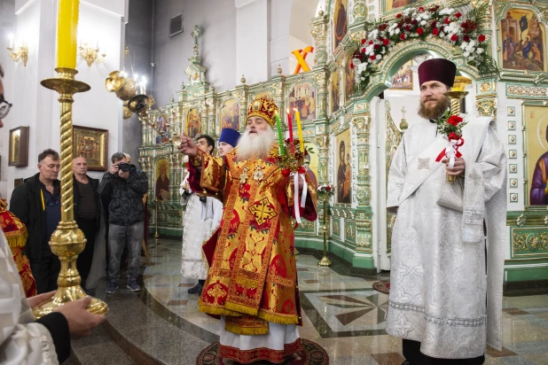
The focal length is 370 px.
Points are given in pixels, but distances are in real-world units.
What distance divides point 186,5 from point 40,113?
32.0ft

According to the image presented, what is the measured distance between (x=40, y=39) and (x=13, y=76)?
1.40 metres

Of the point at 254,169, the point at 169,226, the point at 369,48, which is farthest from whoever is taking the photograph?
the point at 169,226

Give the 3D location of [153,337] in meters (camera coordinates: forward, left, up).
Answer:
(3.53, 1.15, -1.48)

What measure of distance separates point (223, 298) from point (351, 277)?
431cm

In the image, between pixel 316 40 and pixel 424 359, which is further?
pixel 316 40

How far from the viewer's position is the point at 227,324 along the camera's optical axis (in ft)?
9.25

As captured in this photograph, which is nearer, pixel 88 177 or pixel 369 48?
pixel 88 177

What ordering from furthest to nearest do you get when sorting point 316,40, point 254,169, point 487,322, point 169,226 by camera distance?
point 169,226 > point 316,40 > point 254,169 > point 487,322

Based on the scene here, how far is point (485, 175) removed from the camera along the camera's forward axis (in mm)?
2357

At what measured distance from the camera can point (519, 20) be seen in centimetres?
593

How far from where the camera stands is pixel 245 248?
9.37 feet

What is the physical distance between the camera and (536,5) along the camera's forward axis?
5938 millimetres

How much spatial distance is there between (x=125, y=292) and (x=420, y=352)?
4167 millimetres

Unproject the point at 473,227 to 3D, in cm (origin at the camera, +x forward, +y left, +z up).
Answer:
(224, -121, -27)

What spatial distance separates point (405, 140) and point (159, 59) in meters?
14.5

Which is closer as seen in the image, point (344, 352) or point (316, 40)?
point (344, 352)

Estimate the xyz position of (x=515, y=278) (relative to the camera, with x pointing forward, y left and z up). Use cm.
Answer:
(575, -377, -150)

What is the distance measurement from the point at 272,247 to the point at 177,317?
1.98 m

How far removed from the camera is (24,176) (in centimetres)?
671

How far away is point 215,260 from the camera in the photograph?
9.52ft

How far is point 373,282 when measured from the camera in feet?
20.5

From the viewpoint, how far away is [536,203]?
5.85m
